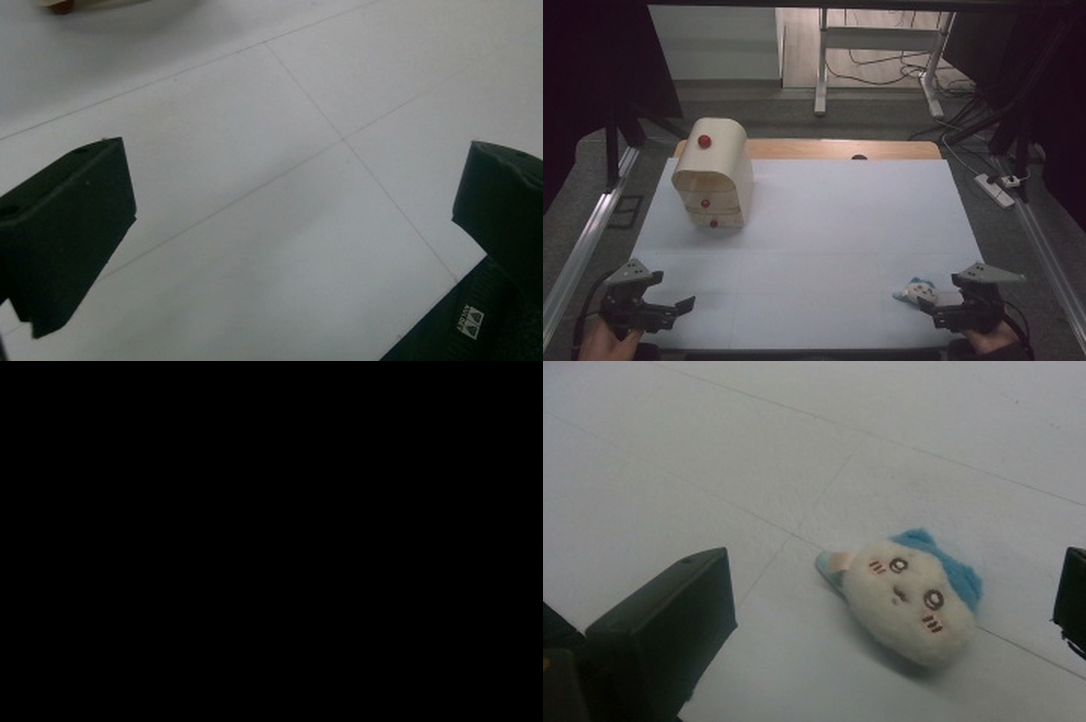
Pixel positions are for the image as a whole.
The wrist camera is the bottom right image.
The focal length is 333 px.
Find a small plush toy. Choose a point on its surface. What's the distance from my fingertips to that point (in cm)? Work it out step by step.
Where the fingertips would meet: at (888, 558), depth ≈ 11.2 cm
Small plush toy: at (914, 602), depth ≈ 13.9 cm
Forward = object depth - fingertip depth = 13.9 - 11.2 = 2.7 cm
Right of the fingertips ≈ 1.3 cm
Down from the fingertips ≈ 2.0 cm
Total distance = sqrt(forward^2 + right^2 + down^2) = sqrt(2.7^2 + 1.3^2 + 2.0^2) = 3.6 cm
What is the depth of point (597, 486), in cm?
24.4
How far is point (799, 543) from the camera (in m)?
0.200
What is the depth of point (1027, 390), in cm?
24.1
